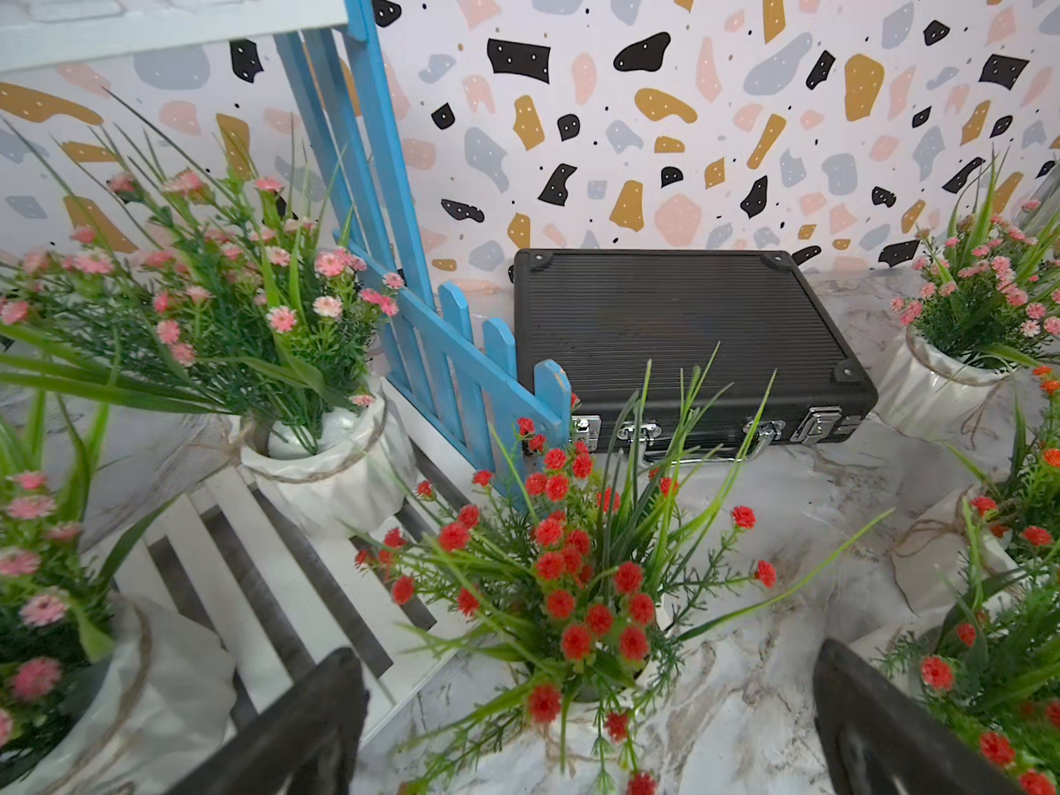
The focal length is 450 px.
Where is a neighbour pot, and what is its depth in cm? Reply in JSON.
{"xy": [934, 390], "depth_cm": 36.9}
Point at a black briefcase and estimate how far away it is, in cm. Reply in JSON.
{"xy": [611, 307], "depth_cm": 39.2}
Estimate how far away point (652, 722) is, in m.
0.263
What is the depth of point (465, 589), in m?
0.158
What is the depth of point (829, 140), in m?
0.463
